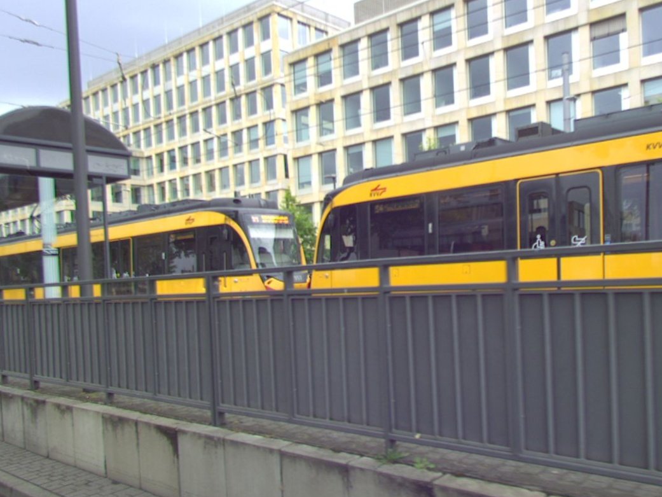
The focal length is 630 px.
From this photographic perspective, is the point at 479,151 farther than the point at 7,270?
No

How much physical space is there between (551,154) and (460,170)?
180cm

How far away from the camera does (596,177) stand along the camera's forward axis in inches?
395

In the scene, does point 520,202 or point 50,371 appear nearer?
point 50,371

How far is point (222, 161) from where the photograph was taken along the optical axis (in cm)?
7752

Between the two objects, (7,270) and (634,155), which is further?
(7,270)

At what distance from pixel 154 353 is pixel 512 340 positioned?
111 inches

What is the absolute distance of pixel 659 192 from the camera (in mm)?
11511

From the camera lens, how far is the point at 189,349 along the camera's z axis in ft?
13.9

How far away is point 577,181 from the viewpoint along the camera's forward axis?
34.3ft

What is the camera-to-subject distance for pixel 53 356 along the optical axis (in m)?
5.63

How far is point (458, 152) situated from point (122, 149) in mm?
6508

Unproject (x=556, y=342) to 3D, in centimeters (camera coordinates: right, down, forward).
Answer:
(89, 36, 242)

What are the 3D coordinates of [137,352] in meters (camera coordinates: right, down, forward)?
(-1.37, 0.72, 4.62)

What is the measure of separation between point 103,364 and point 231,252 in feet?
40.2

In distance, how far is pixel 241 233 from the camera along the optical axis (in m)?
16.9

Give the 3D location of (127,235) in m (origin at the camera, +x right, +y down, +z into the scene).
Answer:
(-6.35, -0.38, 20.57)

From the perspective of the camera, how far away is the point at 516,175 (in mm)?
11081

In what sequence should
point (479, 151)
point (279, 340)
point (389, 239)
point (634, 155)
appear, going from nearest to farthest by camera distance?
point (279, 340) → point (634, 155) → point (479, 151) → point (389, 239)

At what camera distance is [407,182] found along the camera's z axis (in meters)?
12.8

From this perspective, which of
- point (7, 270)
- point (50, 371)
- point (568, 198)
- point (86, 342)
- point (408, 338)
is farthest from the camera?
point (7, 270)

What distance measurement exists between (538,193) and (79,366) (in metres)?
8.00

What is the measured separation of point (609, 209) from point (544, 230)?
123 inches
